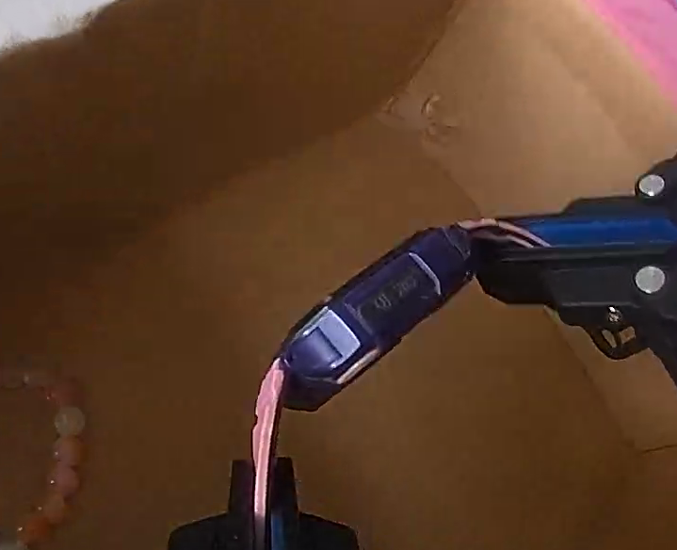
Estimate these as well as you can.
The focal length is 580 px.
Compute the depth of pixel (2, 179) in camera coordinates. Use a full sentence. Pixel (2, 179) sits 12.0 centimetres from the camera.
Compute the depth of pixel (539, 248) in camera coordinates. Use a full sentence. Pixel (539, 248) sits 13.8 centimetres from the camera.
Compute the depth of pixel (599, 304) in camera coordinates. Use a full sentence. Pixel (599, 304) sits 11.7 centimetres from the camera.
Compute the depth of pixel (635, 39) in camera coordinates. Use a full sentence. Pixel (635, 39) sits 37.0 centimetres from the camera.
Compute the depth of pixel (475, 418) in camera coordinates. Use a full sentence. Pixel (475, 418) sits 22.4 centimetres from the camera.
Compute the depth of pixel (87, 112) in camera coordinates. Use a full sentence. Pixel (87, 112) sits 12.6 centimetres from the camera.
